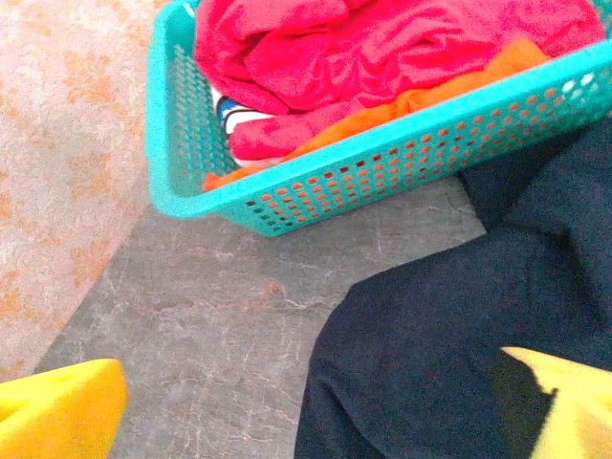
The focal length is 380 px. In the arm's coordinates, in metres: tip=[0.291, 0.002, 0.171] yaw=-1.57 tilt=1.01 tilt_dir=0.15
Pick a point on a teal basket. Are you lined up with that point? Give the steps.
Teal basket: pixel (564, 95)
Where the gripper would land, going straight down: (371, 417)
Error right in the image ≈ 0.135 m
Error up in the image ≈ 0.162 m
Image right, in the arm's axes = (cos(yaw), sin(yaw)) = (cos(-1.57), sin(-1.57)) = (0.001, -1.000)
Image up, in the arm's axes = (-sin(yaw), cos(yaw)) = (1.000, 0.001)
Move = error right · image right + error up · image up = 0.135 · (0.001, -1.000) + 0.162 · (1.000, 0.001) = (0.162, -0.135) m
Target = tip + move = (0.291, 0.002) + (0.162, -0.135) = (0.453, -0.133) m
Distance to move = √(0.162² + (-0.135)²) = 0.211 m
Lined up (within 0.02 m)? 0.211 ≥ 0.02, so no
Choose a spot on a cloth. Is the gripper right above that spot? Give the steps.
Cloth: pixel (436, 413)
Where the gripper would land, going straight down: (371, 417)
Error right in the image ≈ 0.034 m
Error up in the image ≈ 0.000 m
Image right, in the arm's axes = (cos(yaw), sin(yaw)) = (cos(-1.57), sin(-1.57)) = (0.001, -1.000)
Image up, in the arm's axes = (-sin(yaw), cos(yaw)) = (1.000, 0.001)
Move = error right · image right + error up · image up = 0.034 · (0.001, -1.000) + 0.000 · (1.000, 0.001) = (0.000, -0.034) m
Target = tip + move = (0.291, 0.002) + (0.000, -0.034) = (0.291, -0.032) m
Distance to move = √(0.000² + (-0.034)²) = 0.034 m
Lined up (within 0.02 m)? 0.034 ≥ 0.02, so no
